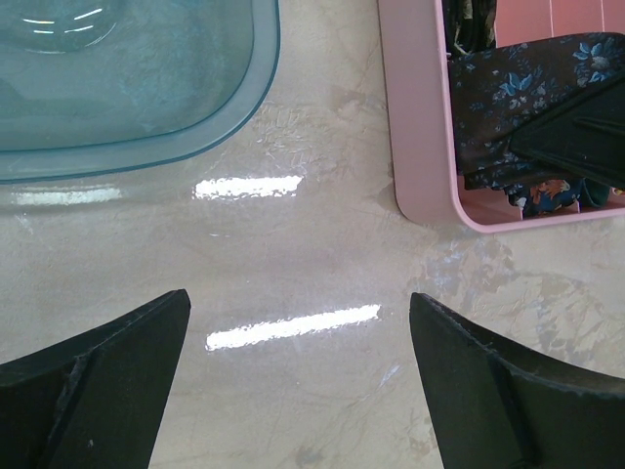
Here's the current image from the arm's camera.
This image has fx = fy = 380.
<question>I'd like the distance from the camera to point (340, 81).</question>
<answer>0.302 metres.</answer>
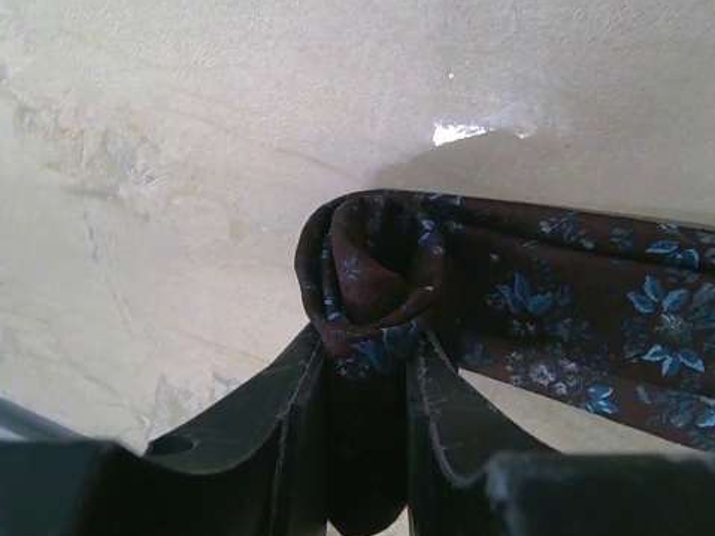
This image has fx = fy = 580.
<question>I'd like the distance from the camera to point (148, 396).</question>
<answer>0.299 metres.</answer>
